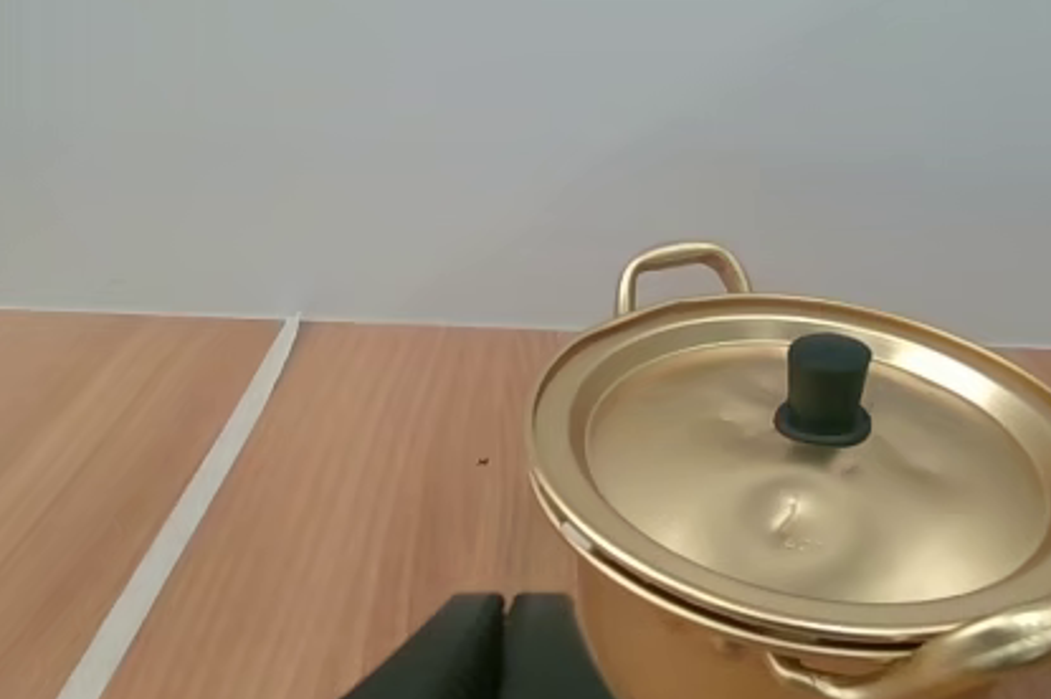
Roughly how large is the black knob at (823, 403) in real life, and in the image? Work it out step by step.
Real size ≈ 3.1 cm
Edges: (823, 335), (823, 444)
Size in pixels = 444 − 335 = 109 px
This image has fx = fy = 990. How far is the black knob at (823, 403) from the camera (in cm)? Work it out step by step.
Distance from the camera = focal length × real size / size in pixels = 990 × 3.1 / 109 = 28.2 cm
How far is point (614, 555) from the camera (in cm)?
24.1
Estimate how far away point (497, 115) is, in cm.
44.4
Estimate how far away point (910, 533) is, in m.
0.25
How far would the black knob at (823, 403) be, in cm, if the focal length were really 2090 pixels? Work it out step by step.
Distance from the camera = focal length × real size / size in pixels = 2090 × 3.1 / 109 = 59.4 cm
